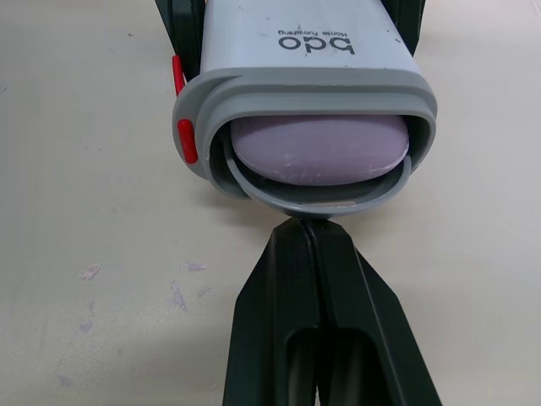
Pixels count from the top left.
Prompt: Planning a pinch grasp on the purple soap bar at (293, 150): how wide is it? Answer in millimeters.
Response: about 18 mm

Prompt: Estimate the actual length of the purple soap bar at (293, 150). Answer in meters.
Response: about 0.046 m

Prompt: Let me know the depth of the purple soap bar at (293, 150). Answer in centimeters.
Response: about 8.4 cm

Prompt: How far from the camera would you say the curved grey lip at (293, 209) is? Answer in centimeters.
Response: about 8.3 cm

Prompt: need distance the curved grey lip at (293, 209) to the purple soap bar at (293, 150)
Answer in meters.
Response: about 0.015 m

